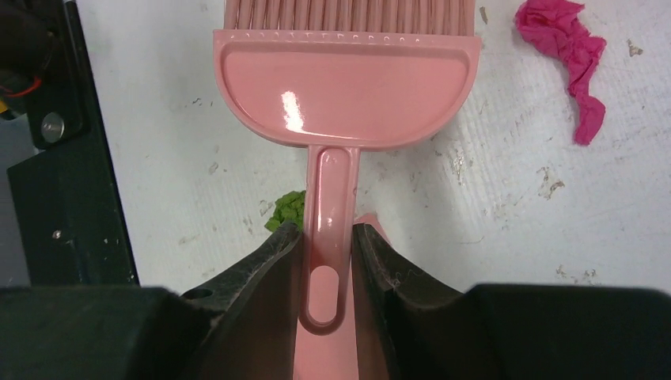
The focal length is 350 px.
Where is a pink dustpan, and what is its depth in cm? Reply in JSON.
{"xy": [339, 93], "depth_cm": 14.4}
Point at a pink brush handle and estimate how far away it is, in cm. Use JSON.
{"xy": [331, 161], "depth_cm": 14.8}
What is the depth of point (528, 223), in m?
0.227
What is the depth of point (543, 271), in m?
0.224
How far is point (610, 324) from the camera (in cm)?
3.0
